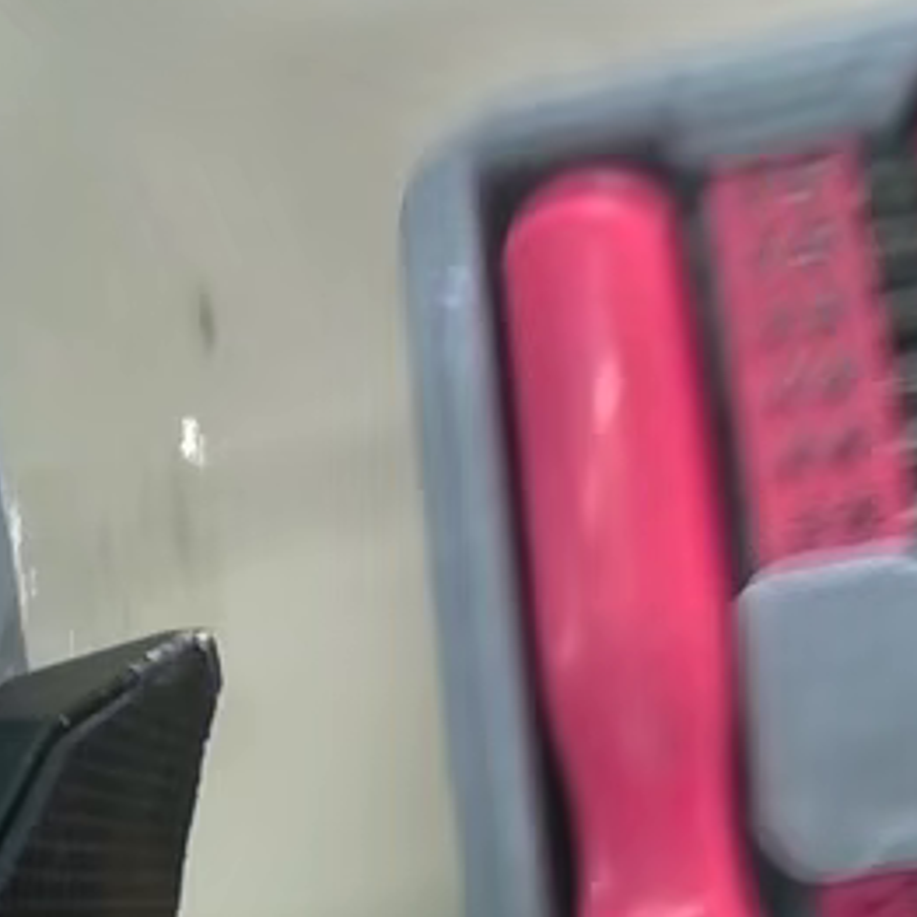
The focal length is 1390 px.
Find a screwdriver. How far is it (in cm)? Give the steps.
Location: (600, 334)
Endpoints: (565, 786), (732, 769)
Span in pixels = √((732 - 565)² + (786 - 769)²) = 168 px
Physical span ≈ 1.7 cm
Distance from the camera = focal length · physical span / span in pixels = 1390 · 1.7 / 168 = 14.1 cm
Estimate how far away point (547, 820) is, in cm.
13.8
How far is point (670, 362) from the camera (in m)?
0.147
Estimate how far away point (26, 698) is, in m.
0.080
